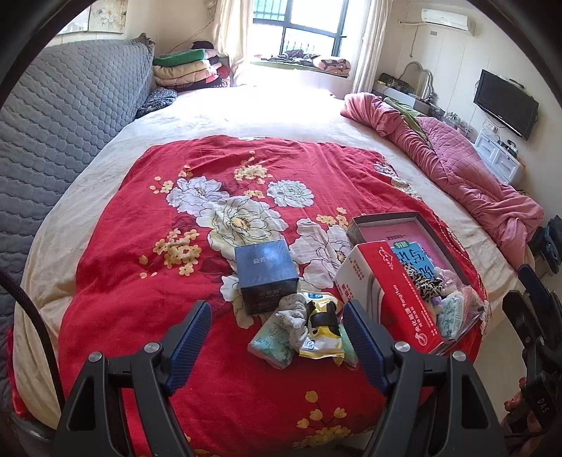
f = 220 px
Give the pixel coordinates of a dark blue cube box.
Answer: (x=265, y=274)
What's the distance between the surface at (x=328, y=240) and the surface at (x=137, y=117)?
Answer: around 1252 millimetres
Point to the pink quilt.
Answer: (x=456, y=168)
